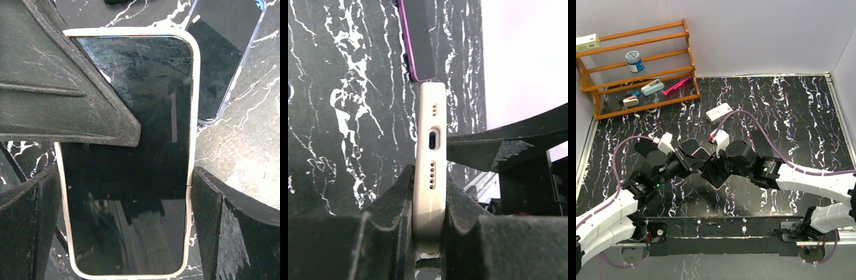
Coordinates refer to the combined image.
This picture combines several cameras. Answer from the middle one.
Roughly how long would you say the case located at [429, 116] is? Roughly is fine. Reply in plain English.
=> 0.07 m, roughly.
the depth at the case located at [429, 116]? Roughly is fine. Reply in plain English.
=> About 0.11 m from the camera.
